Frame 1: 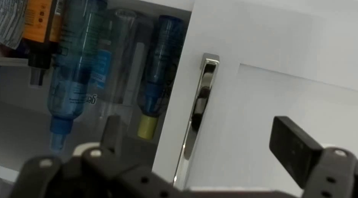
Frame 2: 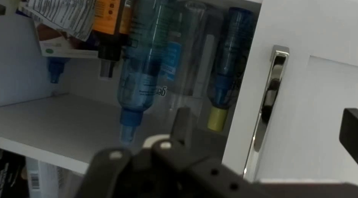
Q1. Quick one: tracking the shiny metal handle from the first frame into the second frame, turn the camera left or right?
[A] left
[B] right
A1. [B]

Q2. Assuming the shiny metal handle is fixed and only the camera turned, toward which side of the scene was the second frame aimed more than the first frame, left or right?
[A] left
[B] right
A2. [A]

